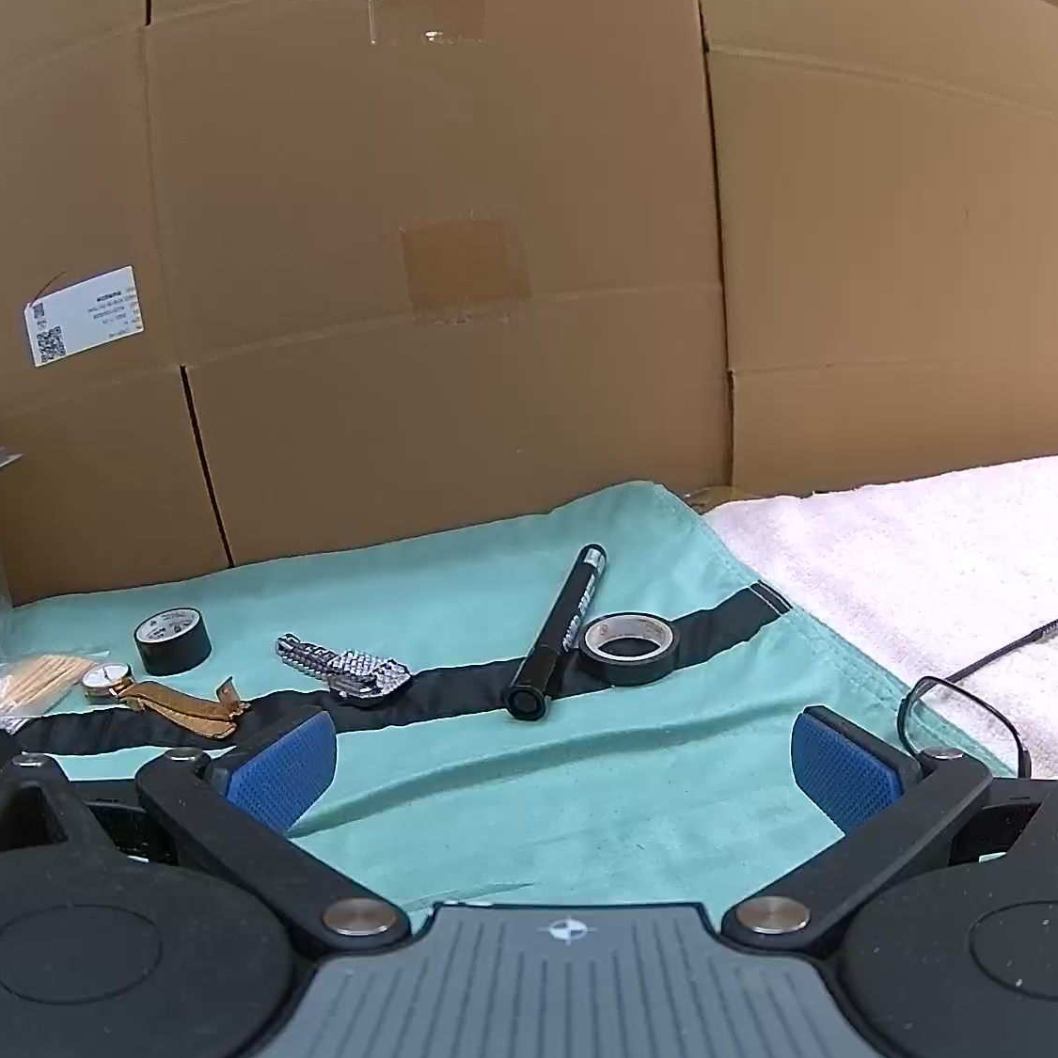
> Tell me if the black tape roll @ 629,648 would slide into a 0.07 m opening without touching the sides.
yes
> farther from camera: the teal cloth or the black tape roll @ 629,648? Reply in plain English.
The black tape roll, it's more distant.
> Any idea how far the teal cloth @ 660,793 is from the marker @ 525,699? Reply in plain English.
Looks like 0.068 m.
